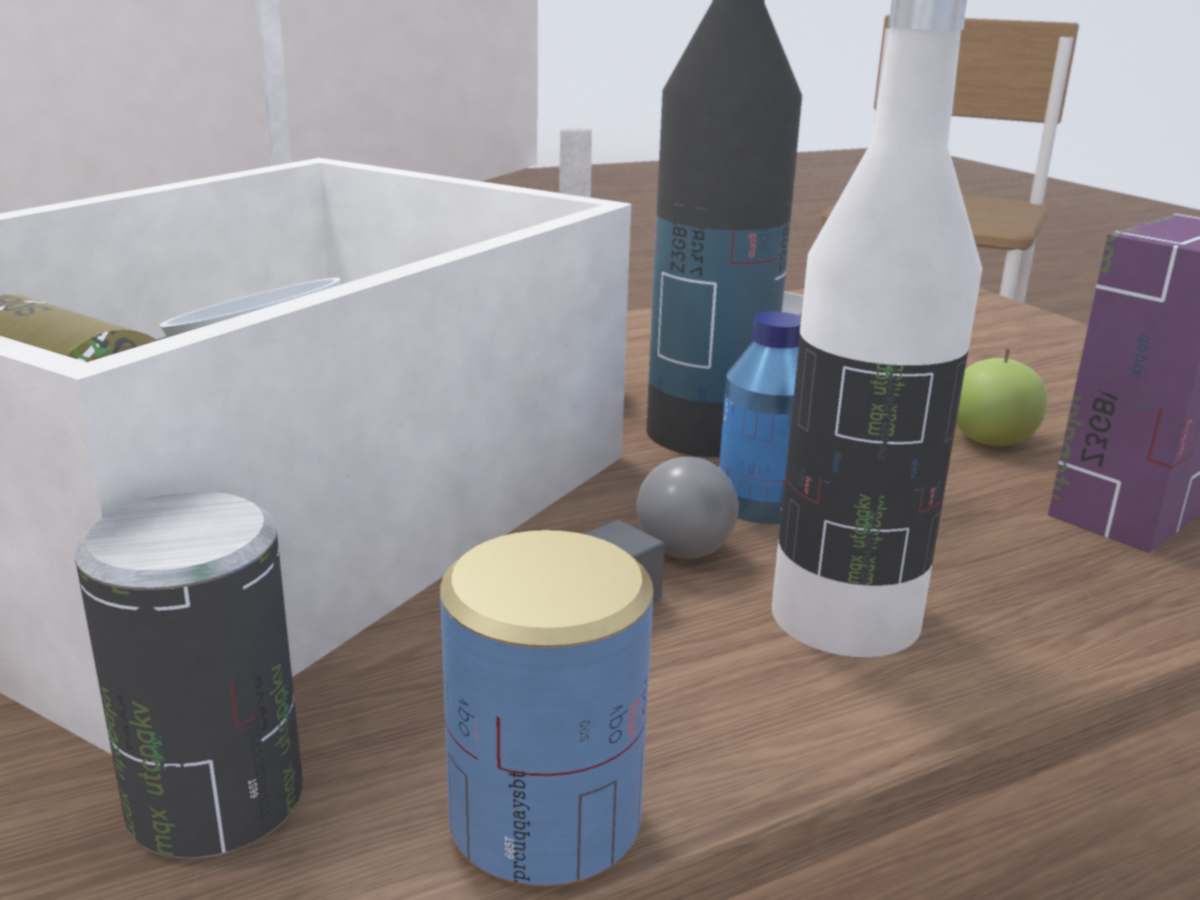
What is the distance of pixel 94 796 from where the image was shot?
43.6 centimetres

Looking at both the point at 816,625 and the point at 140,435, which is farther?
the point at 816,625

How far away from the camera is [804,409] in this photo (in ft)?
1.680

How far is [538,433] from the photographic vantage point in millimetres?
647

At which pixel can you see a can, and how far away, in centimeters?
[193, 670], 37.1 centimeters

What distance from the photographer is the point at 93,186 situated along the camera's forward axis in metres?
3.190

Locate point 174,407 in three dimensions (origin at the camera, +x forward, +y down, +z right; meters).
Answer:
(0.417, -0.016, -0.160)

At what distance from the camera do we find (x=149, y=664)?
367 mm

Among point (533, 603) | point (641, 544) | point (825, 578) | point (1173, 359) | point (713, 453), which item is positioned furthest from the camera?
point (713, 453)

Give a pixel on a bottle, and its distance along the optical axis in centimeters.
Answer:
(881, 363), 47.8 centimeters

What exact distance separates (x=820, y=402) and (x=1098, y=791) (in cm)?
114.2

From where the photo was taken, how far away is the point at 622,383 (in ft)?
2.373

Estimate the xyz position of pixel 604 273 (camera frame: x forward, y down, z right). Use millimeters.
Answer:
(670, -107, 3)

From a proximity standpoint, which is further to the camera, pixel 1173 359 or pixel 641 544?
pixel 1173 359

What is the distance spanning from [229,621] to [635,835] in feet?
0.552

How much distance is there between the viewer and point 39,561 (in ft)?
1.430

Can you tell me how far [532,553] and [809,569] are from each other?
0.183 metres

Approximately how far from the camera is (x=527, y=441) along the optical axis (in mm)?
639

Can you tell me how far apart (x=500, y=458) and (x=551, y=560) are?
23.0cm
